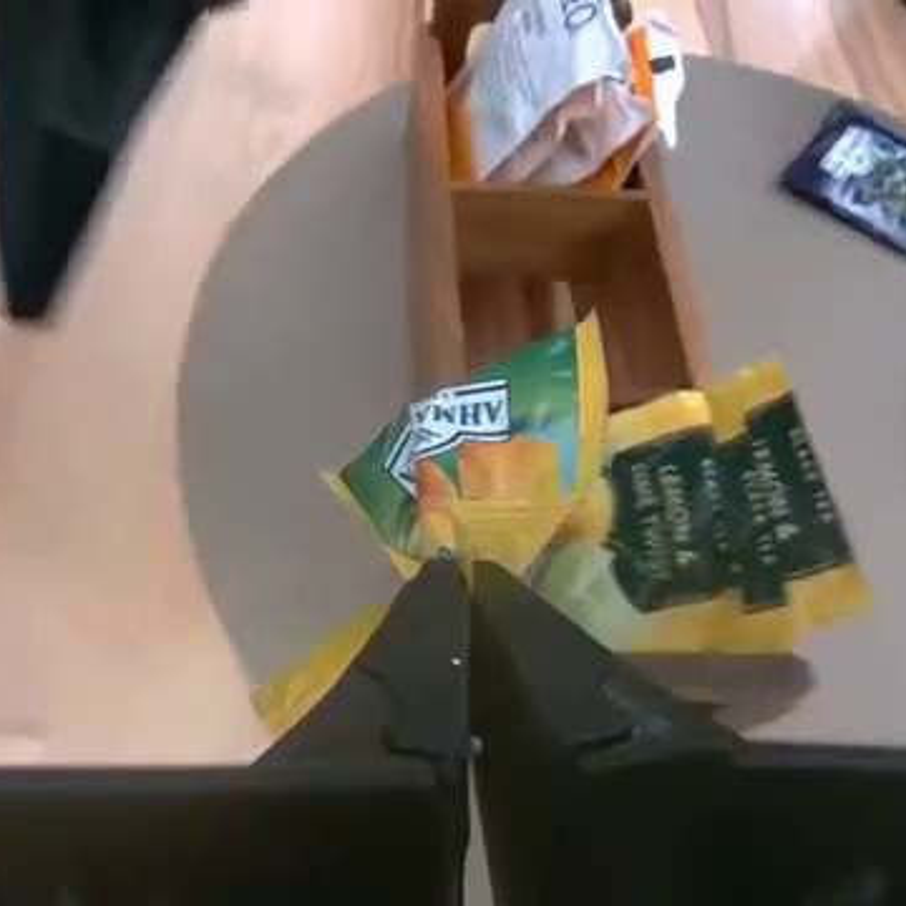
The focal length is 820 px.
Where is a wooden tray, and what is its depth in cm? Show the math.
Position in the image: (537, 255)
Edge pixels: (413, 203), (668, 203)
Apparent size = 668 - 413 = 255 px
Real size ~ 7.9 cm
Depth = focal length * real size / apparent size = 820 * 7.9 / 255 = 25.4 cm
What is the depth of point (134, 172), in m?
0.315
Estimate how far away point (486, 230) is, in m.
0.269
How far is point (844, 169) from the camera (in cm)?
33.9
